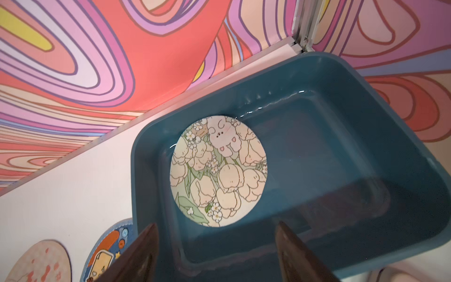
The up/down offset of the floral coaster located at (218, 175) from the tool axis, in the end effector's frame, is 8 centimetres down.
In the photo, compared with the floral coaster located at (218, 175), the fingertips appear lower.
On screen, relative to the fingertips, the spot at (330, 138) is higher.
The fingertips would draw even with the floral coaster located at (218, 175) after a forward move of 16 centimetres.
